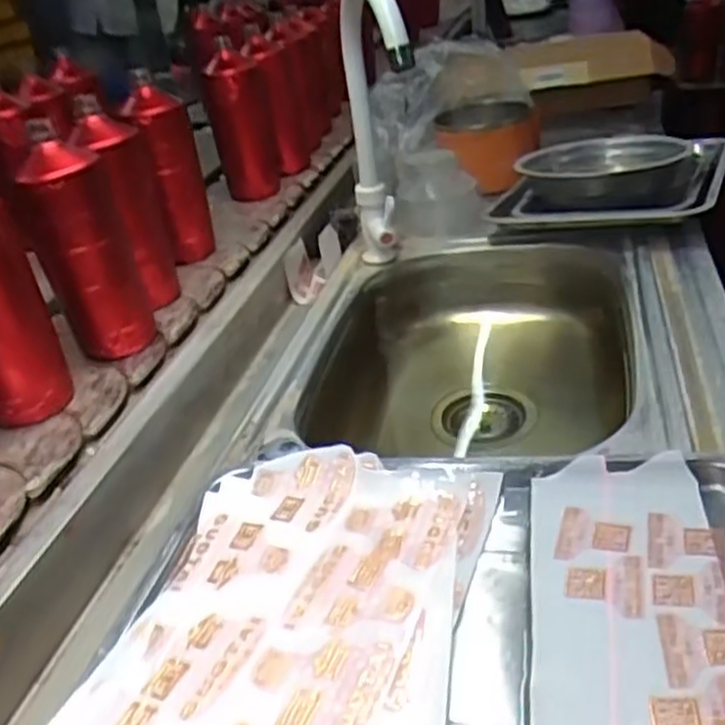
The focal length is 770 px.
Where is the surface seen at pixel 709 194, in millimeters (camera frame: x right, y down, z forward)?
(374, -181, 820)

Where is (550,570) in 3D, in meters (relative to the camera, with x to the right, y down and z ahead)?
(0.113, 0.125, 0.458)

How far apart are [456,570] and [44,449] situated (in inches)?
13.79

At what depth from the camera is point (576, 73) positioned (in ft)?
4.26

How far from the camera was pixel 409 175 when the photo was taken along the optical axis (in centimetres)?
93.3

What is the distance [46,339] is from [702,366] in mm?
542

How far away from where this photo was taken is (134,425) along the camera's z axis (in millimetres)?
607

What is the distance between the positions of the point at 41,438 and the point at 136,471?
0.357 feet

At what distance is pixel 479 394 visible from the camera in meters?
0.76

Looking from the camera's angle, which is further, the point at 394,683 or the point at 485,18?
the point at 485,18

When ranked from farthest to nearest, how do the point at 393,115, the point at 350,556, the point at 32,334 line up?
the point at 393,115 > the point at 32,334 > the point at 350,556

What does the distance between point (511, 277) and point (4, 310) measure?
1.795 feet

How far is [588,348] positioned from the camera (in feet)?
2.68

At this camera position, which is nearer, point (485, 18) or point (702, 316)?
point (702, 316)

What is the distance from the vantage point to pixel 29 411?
26.16 inches

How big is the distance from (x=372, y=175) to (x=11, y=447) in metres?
0.47

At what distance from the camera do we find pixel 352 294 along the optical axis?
869 millimetres

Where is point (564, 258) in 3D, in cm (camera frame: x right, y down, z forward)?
(23.1, -11.9, 87.9)

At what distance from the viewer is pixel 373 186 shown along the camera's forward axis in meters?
0.88

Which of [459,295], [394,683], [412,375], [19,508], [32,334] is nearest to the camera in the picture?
[394,683]

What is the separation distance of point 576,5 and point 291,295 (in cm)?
156.5

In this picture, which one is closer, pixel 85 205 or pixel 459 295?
pixel 85 205

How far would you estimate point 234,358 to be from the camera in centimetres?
77.5
